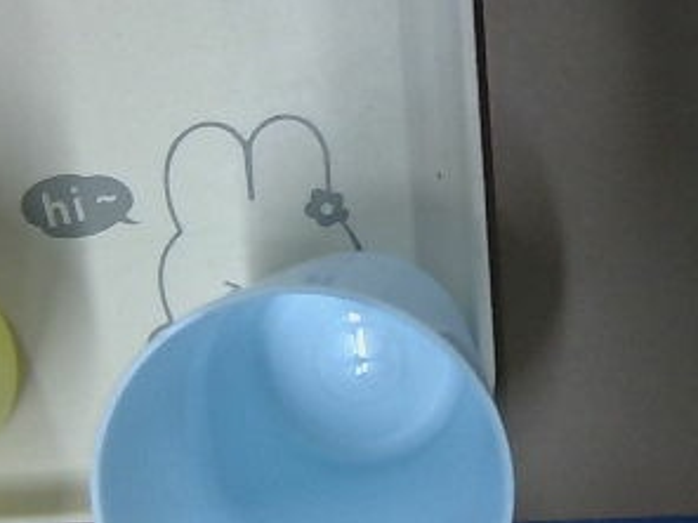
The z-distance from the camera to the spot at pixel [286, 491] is 25.3 centimetres.
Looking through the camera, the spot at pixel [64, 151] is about 28.2 centimetres away.
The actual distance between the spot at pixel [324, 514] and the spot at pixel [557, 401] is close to 6.9 centimetres.
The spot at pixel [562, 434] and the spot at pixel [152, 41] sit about 14.3 centimetres from each other.
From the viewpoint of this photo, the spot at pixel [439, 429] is 27.2 centimetres away.
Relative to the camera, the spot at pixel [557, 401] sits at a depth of 27.9 centimetres.
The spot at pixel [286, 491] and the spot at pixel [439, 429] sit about 4.2 centimetres from each other.
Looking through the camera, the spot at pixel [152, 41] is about 27.3 centimetres away.
